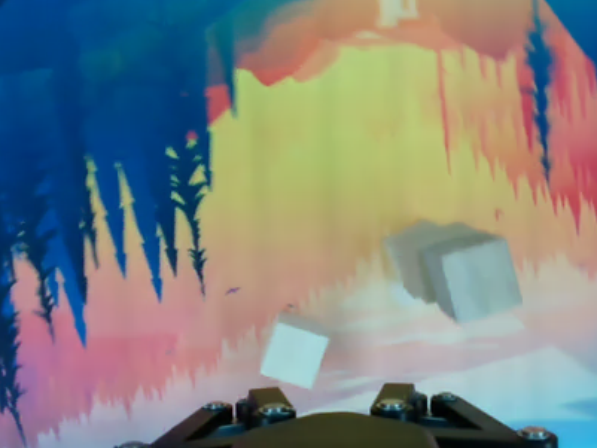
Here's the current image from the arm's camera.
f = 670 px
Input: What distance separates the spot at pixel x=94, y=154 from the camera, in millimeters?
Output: 380 mm.
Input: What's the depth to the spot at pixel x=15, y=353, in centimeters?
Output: 38.7 cm.
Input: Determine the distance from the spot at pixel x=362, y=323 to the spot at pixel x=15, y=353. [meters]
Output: 0.196 m.
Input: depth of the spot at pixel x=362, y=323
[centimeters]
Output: 39.7 cm.
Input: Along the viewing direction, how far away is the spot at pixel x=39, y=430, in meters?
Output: 0.391 m.
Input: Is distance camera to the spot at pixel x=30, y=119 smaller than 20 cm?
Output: No.
